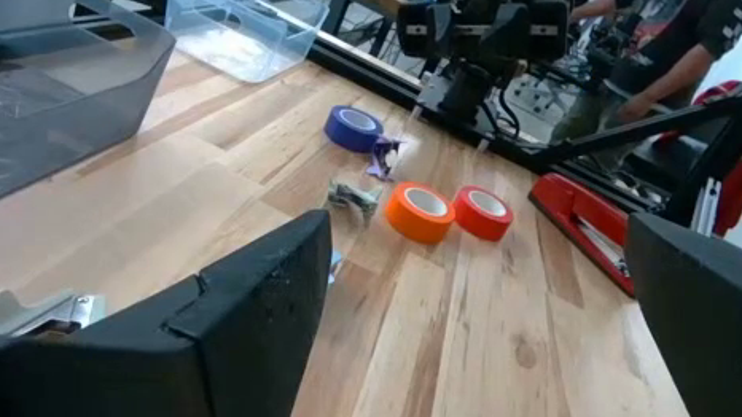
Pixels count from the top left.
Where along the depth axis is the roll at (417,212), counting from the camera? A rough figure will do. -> About 456 millimetres.
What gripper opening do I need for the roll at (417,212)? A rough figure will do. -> About 57 millimetres.
